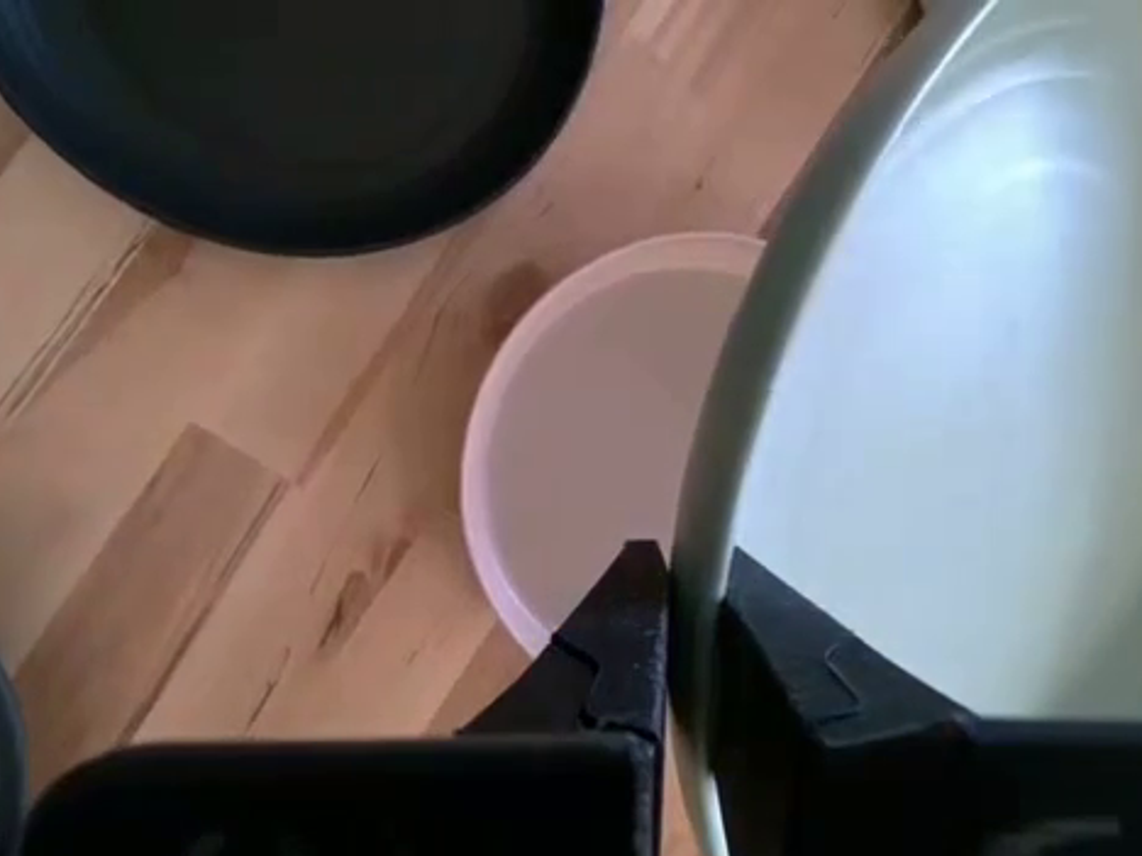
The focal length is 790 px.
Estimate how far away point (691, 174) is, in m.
0.310
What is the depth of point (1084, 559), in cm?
16.9
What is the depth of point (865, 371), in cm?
11.9
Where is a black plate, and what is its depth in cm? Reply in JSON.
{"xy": [306, 125], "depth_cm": 26.7}
